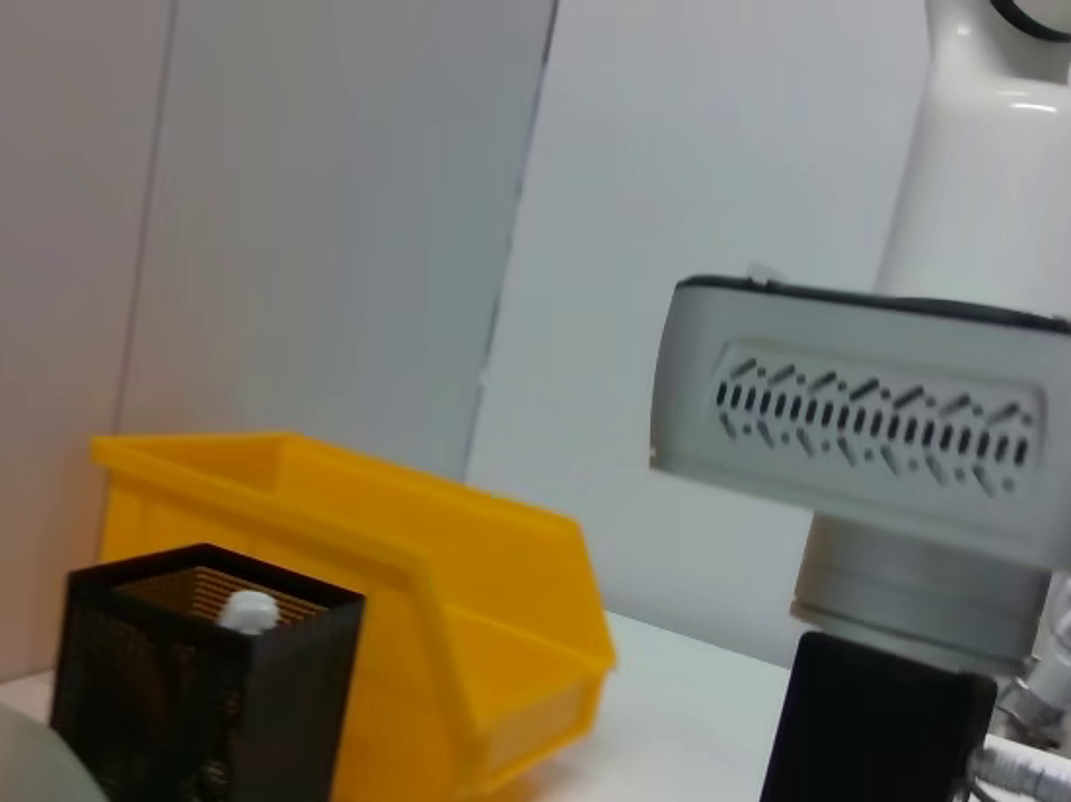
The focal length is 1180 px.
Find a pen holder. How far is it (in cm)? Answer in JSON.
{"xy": [207, 725], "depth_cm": 36.0}
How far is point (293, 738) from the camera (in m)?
0.389
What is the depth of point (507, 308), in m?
0.914
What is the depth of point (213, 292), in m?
0.612
